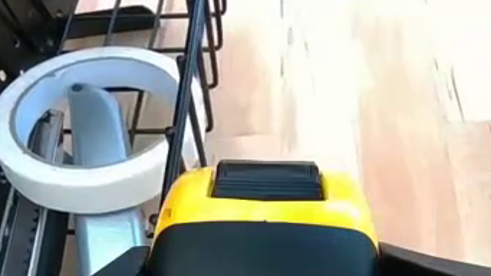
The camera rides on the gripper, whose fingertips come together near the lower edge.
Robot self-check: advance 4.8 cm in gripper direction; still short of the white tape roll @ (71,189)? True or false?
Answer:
true
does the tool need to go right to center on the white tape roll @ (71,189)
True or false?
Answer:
false
